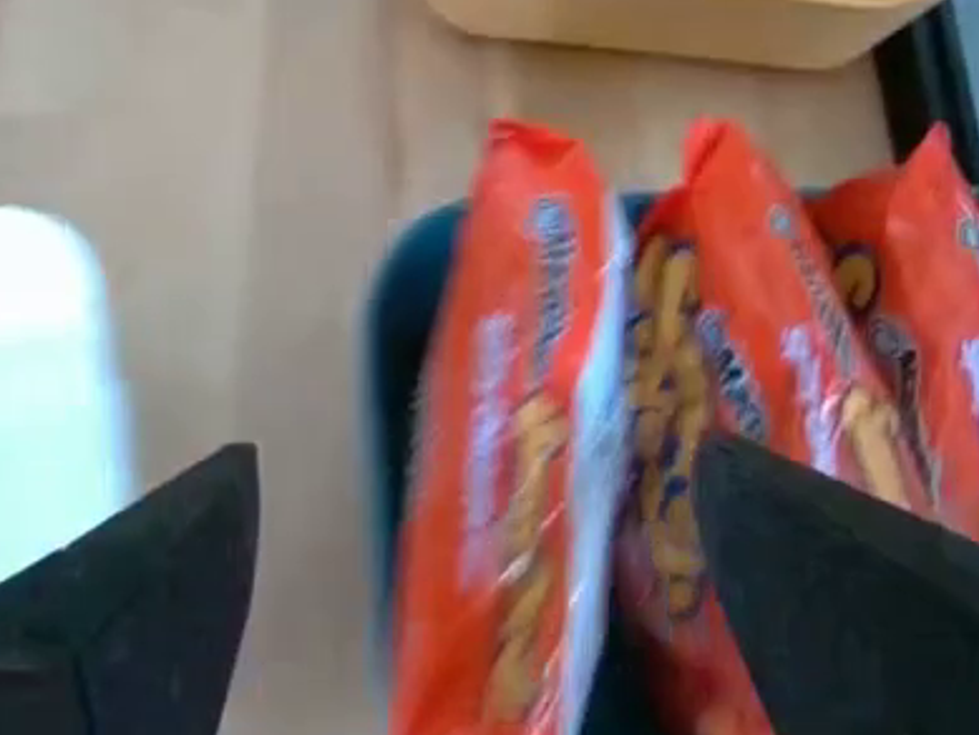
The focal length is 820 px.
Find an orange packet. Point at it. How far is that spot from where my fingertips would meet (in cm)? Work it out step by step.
Where the fingertips would meet: at (464, 486), depth ≈ 10.9 cm
Orange packet: at (519, 416), depth ≈ 14.5 cm
Forward = object depth - fingertip depth = 14.5 - 10.9 = 3.6 cm
Right of the fingertips ≈ 1.3 cm
Down from the fingertips ≈ -0.6 cm
Straight-line distance = √(forward² + right² + down²) = √(3.6² + 1.3² + (-0.6)²) = 3.9 cm
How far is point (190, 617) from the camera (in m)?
0.079
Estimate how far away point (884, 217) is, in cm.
17.7
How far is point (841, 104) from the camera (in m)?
0.306
